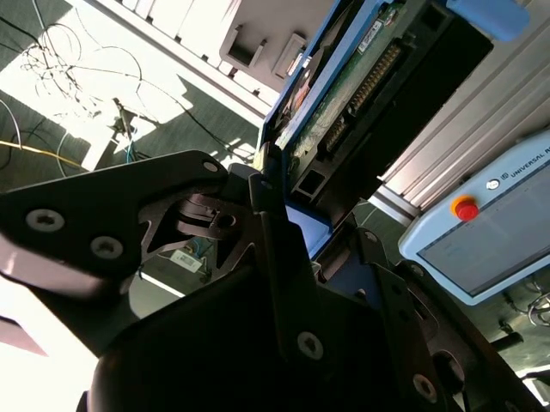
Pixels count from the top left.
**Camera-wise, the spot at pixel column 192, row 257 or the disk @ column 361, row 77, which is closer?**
the disk @ column 361, row 77

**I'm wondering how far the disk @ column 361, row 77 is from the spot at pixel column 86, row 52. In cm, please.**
about 145.6 cm

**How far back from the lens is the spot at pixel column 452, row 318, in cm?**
about 11.1 cm

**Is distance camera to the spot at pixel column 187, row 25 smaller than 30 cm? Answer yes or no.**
no

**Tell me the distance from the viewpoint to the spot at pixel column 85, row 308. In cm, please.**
about 6.5 cm

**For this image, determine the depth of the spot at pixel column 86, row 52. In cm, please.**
about 125.7 cm

